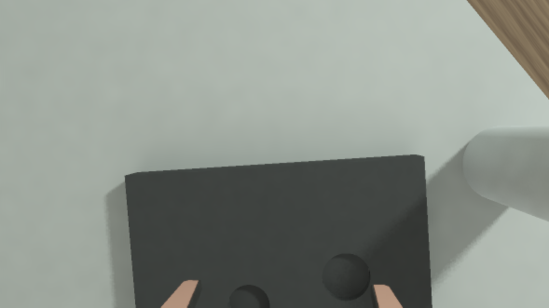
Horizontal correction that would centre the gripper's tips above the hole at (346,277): 3.2 cm
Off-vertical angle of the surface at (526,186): 0 deg
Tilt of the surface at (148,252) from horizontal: 0 deg
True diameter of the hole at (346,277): 2.6 cm
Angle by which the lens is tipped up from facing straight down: 6 deg
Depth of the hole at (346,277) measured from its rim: 0.4 cm
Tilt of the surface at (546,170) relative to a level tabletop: 90 deg
